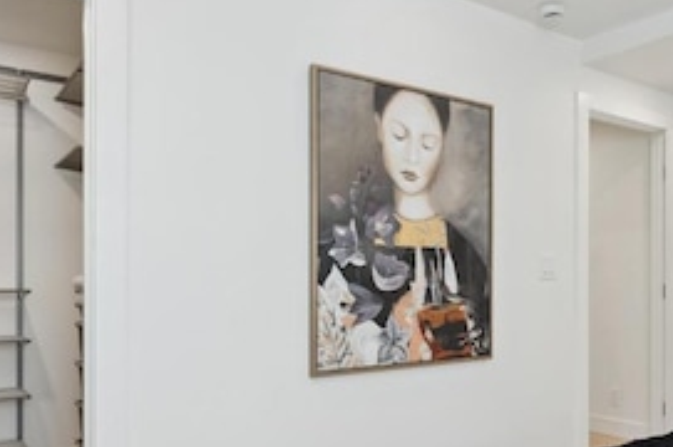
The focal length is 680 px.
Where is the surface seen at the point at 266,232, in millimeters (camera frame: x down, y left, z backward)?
(45, 243, -2876)

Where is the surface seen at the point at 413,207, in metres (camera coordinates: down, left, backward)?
(-0.07, -0.38, -3.18)

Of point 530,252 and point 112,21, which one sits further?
point 530,252

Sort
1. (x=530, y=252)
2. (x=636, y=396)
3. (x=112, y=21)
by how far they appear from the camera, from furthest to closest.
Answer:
(x=636, y=396), (x=530, y=252), (x=112, y=21)

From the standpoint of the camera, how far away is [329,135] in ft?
9.89

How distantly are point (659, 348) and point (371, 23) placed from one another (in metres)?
2.78

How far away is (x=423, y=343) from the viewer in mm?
3161

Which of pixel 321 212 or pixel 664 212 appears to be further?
pixel 664 212

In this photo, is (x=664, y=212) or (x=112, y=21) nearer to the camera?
(x=112, y=21)

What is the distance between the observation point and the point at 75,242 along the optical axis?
468 cm

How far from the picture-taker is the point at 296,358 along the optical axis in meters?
2.90

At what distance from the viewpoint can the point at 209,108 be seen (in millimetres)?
2819

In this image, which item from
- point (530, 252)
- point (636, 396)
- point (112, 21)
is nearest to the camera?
point (112, 21)

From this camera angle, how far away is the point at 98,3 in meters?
2.67

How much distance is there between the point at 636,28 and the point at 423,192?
1518 mm

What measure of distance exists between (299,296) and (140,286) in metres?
0.61

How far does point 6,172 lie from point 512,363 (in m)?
3.14

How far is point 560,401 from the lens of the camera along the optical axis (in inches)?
140

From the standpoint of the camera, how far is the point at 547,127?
366 cm

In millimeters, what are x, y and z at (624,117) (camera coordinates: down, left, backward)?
(-664, -1789, -3964)

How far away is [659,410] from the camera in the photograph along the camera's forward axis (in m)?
4.09

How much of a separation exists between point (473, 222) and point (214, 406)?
4.85 feet

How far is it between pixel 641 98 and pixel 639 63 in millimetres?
437
